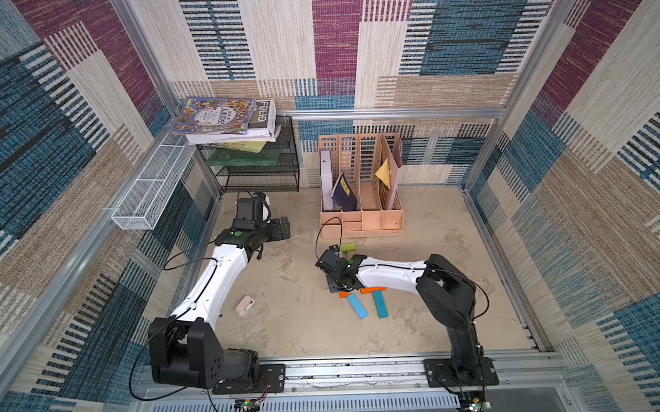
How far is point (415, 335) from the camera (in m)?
0.826
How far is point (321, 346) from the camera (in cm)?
80.4
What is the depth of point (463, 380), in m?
0.667
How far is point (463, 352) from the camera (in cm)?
61.7
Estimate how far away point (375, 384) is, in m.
0.742
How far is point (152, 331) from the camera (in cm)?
40.6
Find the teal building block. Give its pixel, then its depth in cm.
(381, 309), 87.6 cm
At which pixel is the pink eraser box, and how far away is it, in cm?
(242, 309), 85.5 cm
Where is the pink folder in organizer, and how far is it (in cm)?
(393, 143), 108.9 cm
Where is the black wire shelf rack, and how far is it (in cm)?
(284, 177), 121.9 cm
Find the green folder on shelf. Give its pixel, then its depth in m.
(230, 156), 0.992 m
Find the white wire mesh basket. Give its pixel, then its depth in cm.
(143, 204), 72.1 cm
